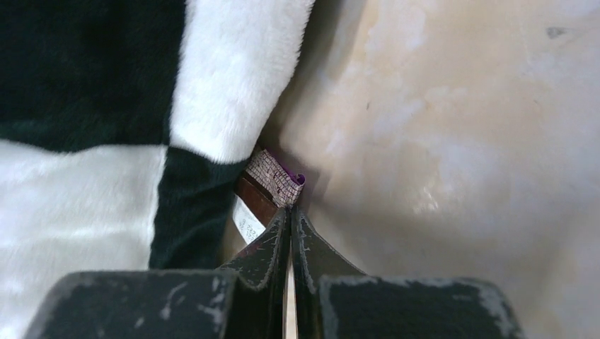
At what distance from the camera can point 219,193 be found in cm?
16.4

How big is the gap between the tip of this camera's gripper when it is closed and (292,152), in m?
0.035

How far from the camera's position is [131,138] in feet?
0.428

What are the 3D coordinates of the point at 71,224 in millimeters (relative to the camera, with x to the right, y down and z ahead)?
(-104, 24, 138)

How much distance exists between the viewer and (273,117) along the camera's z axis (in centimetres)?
17.9

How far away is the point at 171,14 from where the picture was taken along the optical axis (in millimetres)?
110

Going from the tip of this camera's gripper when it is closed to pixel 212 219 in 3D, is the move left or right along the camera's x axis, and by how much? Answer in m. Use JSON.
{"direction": "left", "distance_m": 0.045}

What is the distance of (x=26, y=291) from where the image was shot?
0.144 m

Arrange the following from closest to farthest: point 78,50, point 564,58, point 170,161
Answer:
point 564,58 < point 78,50 < point 170,161

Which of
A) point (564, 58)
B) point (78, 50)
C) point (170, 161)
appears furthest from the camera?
point (170, 161)

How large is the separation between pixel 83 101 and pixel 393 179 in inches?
4.84

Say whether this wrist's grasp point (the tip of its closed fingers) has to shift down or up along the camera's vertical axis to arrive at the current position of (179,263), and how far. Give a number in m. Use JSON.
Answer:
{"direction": "down", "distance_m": 0.032}

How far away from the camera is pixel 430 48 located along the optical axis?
10.7 centimetres

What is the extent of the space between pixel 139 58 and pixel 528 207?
13.9 cm

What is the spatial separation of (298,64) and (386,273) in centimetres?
11.1

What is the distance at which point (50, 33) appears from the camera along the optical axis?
103mm

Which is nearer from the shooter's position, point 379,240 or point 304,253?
point 304,253

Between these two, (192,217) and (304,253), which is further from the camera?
(192,217)

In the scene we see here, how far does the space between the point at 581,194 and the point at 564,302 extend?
29mm

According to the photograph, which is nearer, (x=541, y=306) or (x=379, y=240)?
(x=541, y=306)

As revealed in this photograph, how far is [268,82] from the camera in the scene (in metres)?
0.128

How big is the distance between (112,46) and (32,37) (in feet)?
0.079

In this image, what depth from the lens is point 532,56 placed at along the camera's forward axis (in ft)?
0.277

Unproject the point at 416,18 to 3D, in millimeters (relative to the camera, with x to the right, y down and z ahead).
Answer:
(42, -56, 111)

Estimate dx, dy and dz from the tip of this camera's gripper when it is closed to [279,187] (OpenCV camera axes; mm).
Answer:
(-6, -13, 2)

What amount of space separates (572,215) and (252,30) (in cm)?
11.6

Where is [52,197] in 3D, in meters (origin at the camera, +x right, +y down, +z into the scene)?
(-0.106, 0.011, 0.129)
